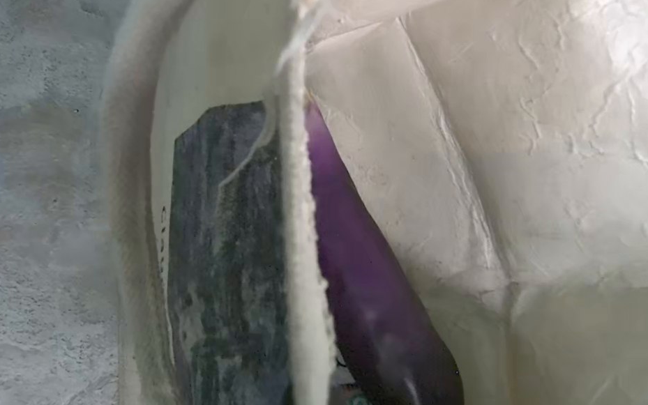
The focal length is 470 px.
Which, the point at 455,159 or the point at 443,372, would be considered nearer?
the point at 443,372

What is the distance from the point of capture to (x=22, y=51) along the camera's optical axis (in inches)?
11.51

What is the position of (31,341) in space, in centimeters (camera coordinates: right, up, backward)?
(-16.9, -7.3, -27.5)

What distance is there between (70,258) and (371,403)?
0.195 meters

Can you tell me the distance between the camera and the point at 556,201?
25.1cm

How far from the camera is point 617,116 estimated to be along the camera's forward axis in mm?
203

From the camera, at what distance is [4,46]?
11.33 inches

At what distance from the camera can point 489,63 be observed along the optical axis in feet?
0.754

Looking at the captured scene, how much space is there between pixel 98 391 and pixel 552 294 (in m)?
0.266

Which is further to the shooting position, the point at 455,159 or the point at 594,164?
the point at 455,159

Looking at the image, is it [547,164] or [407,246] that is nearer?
[547,164]

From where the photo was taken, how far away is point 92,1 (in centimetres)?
32.1

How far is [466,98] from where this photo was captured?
10.04 inches

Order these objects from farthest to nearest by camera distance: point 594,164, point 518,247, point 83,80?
point 83,80 → point 518,247 → point 594,164

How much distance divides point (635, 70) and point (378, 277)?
5.68 inches

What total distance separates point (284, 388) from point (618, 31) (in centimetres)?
18.5

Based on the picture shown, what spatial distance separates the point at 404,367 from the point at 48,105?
263mm

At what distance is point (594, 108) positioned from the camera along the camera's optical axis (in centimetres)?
20.6

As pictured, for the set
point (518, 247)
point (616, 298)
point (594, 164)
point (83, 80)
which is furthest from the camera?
point (83, 80)

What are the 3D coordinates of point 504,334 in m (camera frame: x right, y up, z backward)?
(0.105, -0.070, -0.291)

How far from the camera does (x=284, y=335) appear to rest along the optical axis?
69 mm

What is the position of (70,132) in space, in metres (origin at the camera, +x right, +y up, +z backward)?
(-0.168, 0.044, -0.300)

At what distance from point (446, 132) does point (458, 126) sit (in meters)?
0.012
